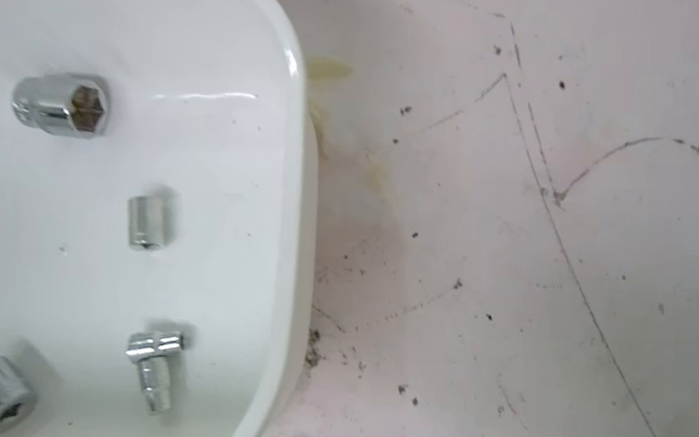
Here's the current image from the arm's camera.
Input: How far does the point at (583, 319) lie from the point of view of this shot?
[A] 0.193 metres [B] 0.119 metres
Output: A
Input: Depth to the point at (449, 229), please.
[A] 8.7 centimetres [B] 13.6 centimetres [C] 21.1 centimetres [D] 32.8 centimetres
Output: C
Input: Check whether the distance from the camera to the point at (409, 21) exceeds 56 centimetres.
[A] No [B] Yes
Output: A
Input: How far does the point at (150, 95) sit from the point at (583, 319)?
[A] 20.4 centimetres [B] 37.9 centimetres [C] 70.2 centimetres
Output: A
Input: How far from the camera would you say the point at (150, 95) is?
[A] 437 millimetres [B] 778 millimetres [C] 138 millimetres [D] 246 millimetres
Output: D
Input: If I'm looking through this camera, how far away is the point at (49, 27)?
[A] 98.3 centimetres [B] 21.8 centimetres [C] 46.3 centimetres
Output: B
